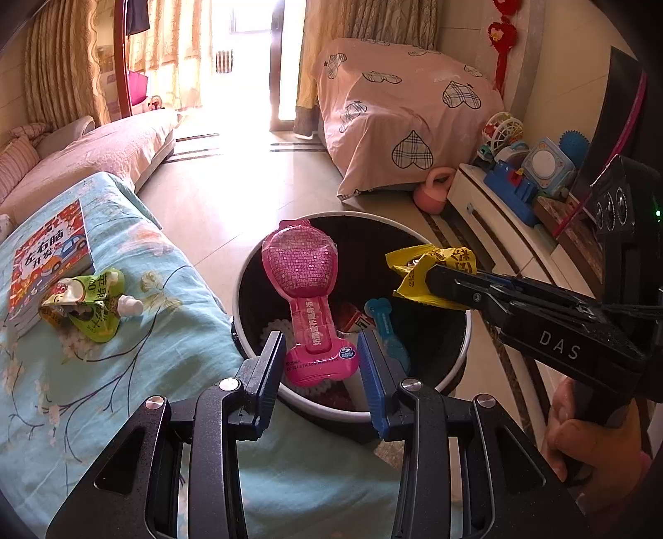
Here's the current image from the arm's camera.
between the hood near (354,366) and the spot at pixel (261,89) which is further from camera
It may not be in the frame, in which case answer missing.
missing
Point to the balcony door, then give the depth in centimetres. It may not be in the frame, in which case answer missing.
(249,62), 223 cm
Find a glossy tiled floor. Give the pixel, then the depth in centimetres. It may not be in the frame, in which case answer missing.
(249,187), 128 cm
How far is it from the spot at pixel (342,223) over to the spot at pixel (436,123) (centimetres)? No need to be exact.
around 100 cm
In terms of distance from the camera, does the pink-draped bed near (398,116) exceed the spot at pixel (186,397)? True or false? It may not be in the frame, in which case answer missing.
true
